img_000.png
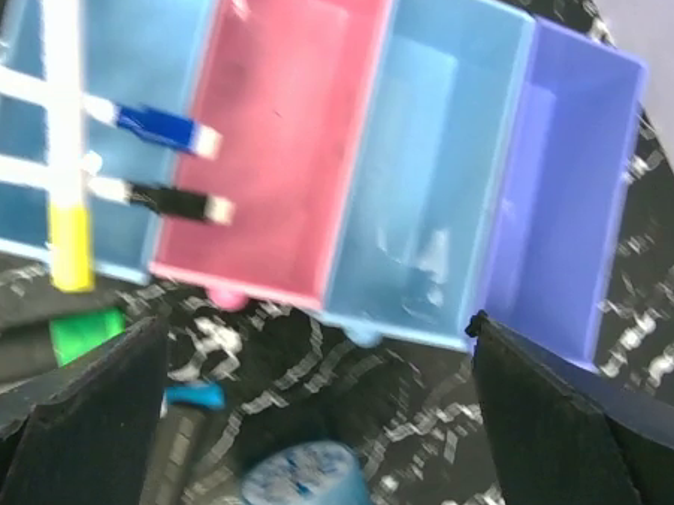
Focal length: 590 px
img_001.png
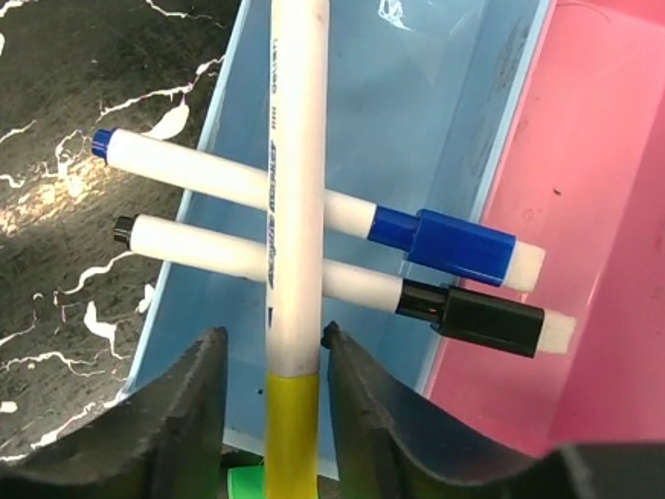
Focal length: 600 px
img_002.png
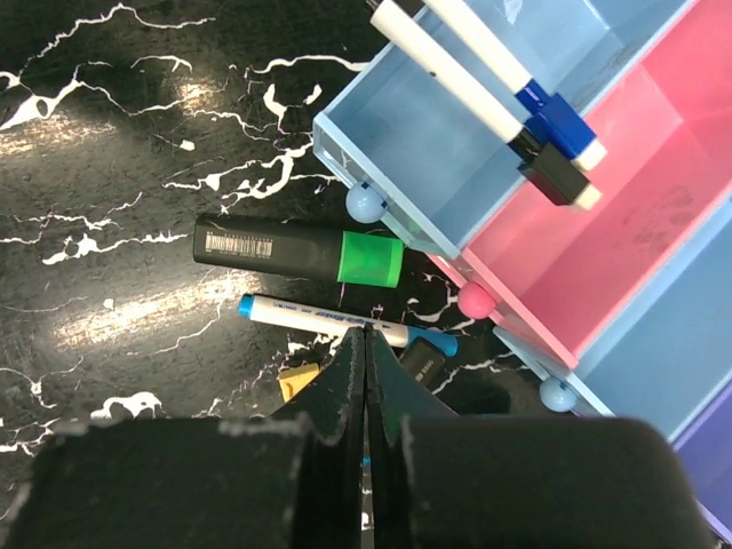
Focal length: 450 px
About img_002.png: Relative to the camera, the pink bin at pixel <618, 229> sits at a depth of 9.3 inches.
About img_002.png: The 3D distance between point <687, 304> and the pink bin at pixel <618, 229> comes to 3.0 inches.
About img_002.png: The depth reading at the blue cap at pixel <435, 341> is 10.0 inches.
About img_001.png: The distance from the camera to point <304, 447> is 5.3 inches.
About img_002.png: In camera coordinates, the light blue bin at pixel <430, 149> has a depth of 9.4 inches.
